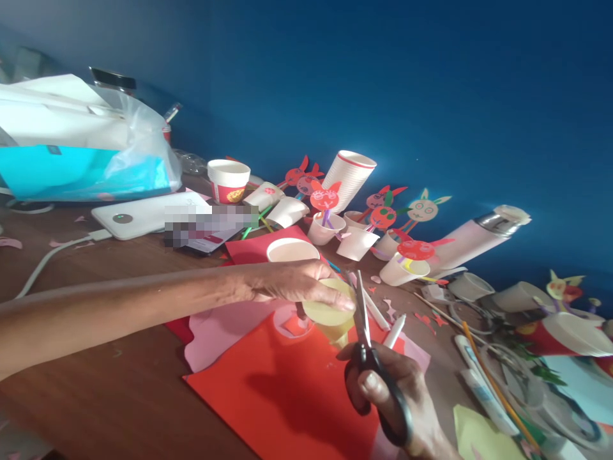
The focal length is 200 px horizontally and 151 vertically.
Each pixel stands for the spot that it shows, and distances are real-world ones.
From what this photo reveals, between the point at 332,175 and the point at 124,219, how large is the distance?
33.8cm

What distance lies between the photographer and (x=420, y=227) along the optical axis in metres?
0.397

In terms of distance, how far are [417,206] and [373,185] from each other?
105mm

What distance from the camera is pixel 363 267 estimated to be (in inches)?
15.84

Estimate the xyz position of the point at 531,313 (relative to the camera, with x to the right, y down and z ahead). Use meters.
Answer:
(0.517, 0.255, 0.423)

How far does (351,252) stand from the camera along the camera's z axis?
378 millimetres

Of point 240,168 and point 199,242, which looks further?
point 240,168

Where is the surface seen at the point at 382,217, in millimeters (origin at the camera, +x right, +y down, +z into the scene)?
(153, -33, 392)

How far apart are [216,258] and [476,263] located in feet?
1.711

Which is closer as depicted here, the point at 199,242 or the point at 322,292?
the point at 322,292

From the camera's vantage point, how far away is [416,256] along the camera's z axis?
1.040ft

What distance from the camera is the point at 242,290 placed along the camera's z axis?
0.180 metres

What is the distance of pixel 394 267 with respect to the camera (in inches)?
14.12

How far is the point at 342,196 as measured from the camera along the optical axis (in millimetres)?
380

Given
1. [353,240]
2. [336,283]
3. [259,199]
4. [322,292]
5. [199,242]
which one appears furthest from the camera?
[259,199]

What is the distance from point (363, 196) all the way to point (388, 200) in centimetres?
5.8

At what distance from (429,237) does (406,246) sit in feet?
0.464

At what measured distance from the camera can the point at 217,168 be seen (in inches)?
14.98

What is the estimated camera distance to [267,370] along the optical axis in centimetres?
22.7

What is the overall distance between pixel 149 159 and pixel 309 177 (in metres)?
0.279

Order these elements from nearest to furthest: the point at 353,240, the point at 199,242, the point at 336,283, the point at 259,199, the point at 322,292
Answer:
the point at 322,292
the point at 336,283
the point at 199,242
the point at 353,240
the point at 259,199

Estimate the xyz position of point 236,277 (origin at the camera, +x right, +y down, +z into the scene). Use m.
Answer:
(-0.059, 0.053, 0.174)
